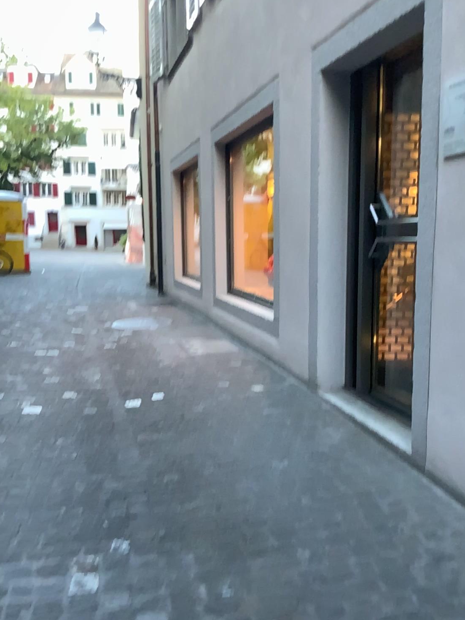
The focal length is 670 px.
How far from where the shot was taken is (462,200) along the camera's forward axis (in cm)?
269

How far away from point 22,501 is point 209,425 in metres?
1.31

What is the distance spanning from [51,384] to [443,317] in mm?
3150

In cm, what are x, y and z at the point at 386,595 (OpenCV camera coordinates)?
(50, 94, 217)

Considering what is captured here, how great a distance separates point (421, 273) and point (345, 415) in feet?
4.69

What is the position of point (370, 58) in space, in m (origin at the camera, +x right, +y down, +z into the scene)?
(0.77, -1.39, 3.74)

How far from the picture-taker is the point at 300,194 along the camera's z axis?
4490mm

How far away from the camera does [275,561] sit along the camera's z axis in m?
2.42

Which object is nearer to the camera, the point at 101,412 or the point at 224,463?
the point at 224,463

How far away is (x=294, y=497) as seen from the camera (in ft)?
9.63

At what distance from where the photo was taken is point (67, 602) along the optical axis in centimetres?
221

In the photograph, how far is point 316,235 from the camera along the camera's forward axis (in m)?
4.40

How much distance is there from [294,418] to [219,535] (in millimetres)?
1526

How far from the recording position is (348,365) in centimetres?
436

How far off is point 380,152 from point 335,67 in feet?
1.98

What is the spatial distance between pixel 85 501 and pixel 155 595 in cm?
85

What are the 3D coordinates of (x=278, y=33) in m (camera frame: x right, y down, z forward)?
(0.33, -1.94, 4.75)

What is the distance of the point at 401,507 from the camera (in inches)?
110

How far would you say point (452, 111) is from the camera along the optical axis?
2.72m
